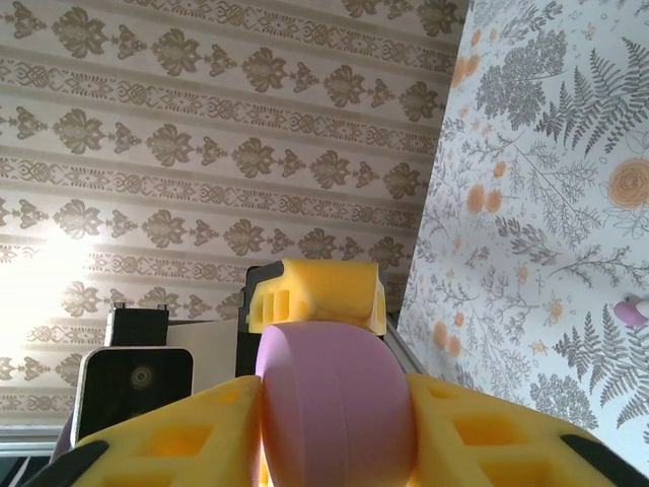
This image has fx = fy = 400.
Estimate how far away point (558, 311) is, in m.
0.38
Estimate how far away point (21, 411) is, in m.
0.72
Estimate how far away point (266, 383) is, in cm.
9.0
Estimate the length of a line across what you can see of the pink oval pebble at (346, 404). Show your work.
True size ~ 3.3 cm
Endpoints: (263, 404), (411, 404)
Apparent size = 411 - 263 = 148 px
